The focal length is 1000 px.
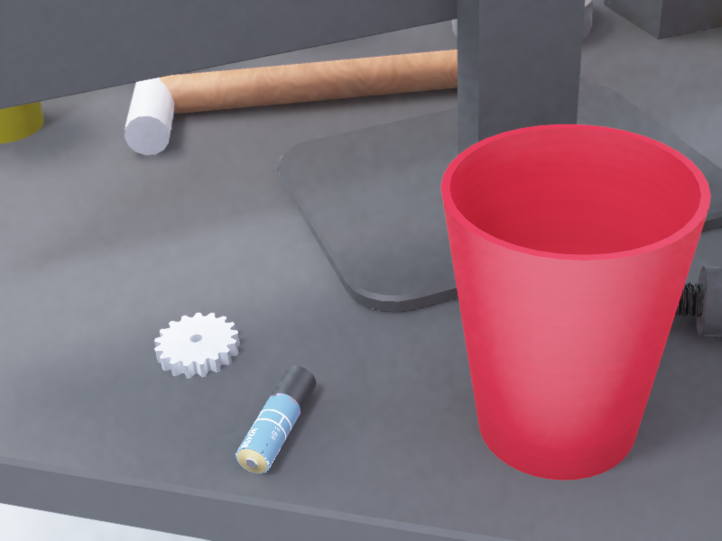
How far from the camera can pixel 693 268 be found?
0.48 m

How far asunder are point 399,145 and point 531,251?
282 mm

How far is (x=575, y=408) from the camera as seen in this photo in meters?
0.35

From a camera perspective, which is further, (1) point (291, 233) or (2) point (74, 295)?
(1) point (291, 233)

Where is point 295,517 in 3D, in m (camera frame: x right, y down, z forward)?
(-0.025, 0.094, 0.380)

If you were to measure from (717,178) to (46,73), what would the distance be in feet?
1.12

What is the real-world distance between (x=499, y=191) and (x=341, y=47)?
38.1 centimetres

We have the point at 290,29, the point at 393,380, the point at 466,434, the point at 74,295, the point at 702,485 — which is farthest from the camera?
the point at 74,295

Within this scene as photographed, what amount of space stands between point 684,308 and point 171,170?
12.19 inches

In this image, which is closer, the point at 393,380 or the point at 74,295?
the point at 393,380

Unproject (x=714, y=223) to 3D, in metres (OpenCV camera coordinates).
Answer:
(0.178, -0.024, 0.505)

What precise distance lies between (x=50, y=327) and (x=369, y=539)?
0.20 metres

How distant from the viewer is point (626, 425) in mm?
368

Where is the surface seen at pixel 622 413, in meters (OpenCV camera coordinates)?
(0.094, 0.052, 0.360)

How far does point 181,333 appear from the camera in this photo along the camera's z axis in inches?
17.96

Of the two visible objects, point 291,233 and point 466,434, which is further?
point 291,233

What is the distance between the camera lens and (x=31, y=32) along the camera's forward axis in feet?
1.38

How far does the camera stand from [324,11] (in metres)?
0.46

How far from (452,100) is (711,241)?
0.690ft

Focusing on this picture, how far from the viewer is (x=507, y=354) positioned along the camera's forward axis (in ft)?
1.13

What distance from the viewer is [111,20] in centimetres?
43.0

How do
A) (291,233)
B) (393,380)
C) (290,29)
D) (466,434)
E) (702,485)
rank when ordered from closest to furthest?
(702,485)
(466,434)
(393,380)
(290,29)
(291,233)

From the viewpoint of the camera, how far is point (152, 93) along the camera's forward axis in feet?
2.05
